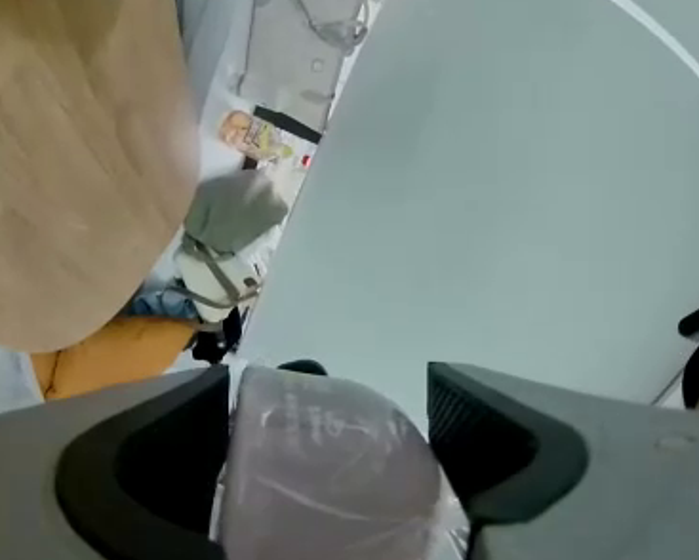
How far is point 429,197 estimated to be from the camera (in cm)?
78.0

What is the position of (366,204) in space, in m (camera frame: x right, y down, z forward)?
(0.051, -0.219, 0.818)

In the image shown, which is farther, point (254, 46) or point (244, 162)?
point (244, 162)

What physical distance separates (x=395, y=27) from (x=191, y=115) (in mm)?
607

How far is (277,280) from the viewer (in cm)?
96.3

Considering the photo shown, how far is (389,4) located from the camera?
22.75 inches

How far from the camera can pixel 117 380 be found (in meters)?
0.660

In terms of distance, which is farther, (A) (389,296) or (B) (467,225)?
(A) (389,296)

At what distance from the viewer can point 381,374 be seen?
1.027m

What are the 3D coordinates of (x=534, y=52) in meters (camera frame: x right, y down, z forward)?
(0.533, -0.610, 0.568)

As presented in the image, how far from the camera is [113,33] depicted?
208mm

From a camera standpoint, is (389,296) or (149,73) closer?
(149,73)

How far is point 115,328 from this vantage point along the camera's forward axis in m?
0.655

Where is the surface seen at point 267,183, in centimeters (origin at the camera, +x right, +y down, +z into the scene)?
(-25.5, -29.3, 83.1)

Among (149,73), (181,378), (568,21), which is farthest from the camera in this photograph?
(568,21)

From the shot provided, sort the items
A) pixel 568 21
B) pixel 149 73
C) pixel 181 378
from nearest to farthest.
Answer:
pixel 181 378 → pixel 149 73 → pixel 568 21

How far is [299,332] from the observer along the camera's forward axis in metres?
1.035

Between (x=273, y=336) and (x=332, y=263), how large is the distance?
0.380 metres

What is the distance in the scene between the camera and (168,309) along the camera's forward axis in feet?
2.674

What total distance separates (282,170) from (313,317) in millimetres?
503

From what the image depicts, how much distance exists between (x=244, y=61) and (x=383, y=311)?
845 millimetres

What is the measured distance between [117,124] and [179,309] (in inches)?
25.20

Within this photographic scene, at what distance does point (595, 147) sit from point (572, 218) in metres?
0.212
